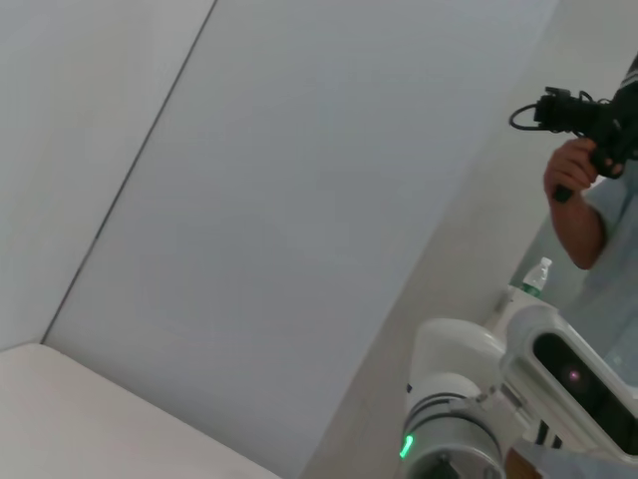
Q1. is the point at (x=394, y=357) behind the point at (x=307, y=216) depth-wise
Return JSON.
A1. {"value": true}

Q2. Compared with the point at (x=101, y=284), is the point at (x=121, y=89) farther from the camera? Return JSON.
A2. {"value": false}

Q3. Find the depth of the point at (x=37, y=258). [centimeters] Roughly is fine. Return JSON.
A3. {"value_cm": 69}

